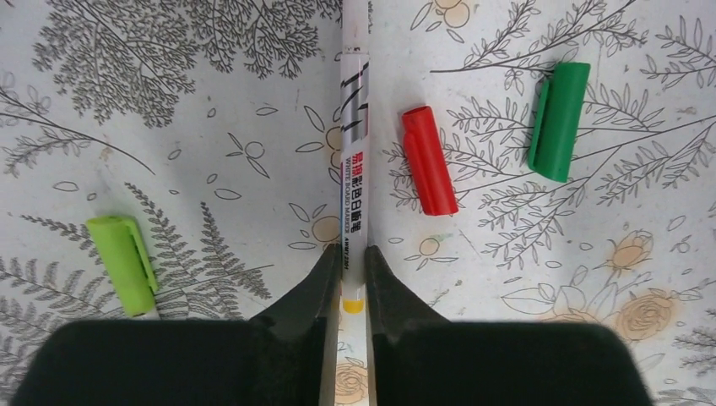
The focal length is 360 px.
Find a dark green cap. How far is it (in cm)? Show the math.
Location: (565, 88)
Endpoints: (545, 177), (569, 62)
Size in pixels = sqrt((569 - 545)^2 + (177 - 62)^2) = 117 px
Actual size ≈ 4.0 cm
Depth = focal length * actual size / size in pixels = 360 * 4.0 / 117 = 12.3 cm
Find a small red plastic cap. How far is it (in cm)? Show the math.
Location: (421, 143)
Endpoints: (413, 110), (441, 214)
Size in pixels = sqrt((441 - 413)^2 + (214 - 110)^2) = 108 px
Actual size ≈ 4.0 cm
Depth = focal length * actual size / size in pixels = 360 * 4.0 / 108 = 13.3 cm
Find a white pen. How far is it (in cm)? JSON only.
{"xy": [354, 58], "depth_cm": 12.2}
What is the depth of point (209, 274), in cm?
15.2
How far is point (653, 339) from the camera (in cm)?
17.8
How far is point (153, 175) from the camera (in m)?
0.14
